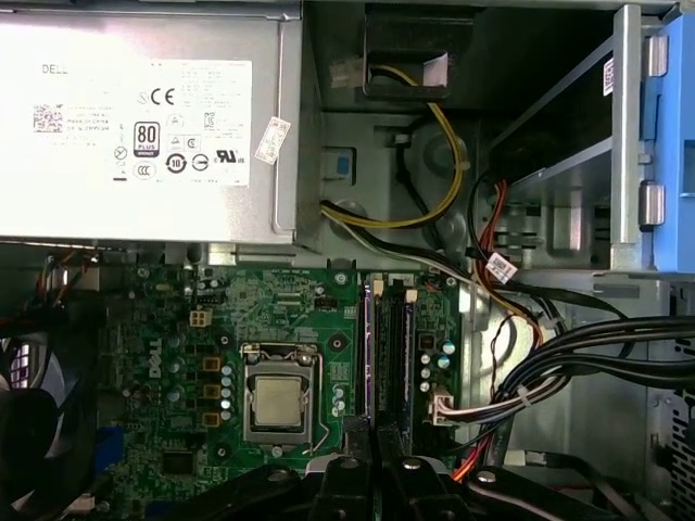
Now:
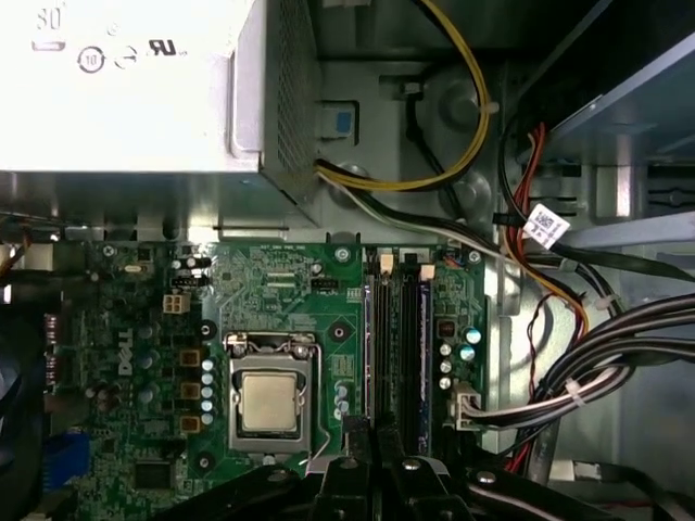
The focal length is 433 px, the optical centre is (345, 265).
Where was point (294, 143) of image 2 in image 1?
[309, 203]
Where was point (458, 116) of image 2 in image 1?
[440, 162]
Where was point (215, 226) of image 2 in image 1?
[232, 252]
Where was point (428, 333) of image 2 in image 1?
[411, 345]
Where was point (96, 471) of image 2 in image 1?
[128, 459]
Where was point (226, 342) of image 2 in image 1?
[242, 351]
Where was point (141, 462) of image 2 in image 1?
[168, 452]
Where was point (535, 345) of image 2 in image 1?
[499, 356]
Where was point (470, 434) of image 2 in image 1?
[445, 429]
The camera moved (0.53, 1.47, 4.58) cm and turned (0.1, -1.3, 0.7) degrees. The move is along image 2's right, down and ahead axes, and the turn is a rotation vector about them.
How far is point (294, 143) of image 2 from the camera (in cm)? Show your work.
Match in image 1: (309, 203)
Lens distortion: small
Corrected for the turn = (309, 203) rotated by (-0.1, 1.3, -0.7) degrees = (318, 204)
Parallax in y = 204 - 143 = 61 px
Pixels from centre = 204 - 265 = -61 px
Depth = (focal length * move down - pixels from centre * move ahead) / parallax = (433 * 1.47 - (-61) * 4.58) / 61 = (636.51 - (-279.38)) / 61 = 915.89 / 61 = 15.0 cm
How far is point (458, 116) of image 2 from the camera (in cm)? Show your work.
Match in image 1: (440, 162)
Lens distortion: small
Corrected for the turn = (440, 162) rotated by (-0.1, 1.3, -0.7) degrees = (449, 161)
Parallax in y = 161 - 116 = 45 px
Pixels from centre = 161 - 265 = -104 px
Depth = (focal length * move down - pixels from centre * move ahead) / parallax = (433 * 1.47 - (-104) * 4.58) / 45 = (636.51 - (-476.32)) / 45 = 1112.83 / 45 = 24.7 cm
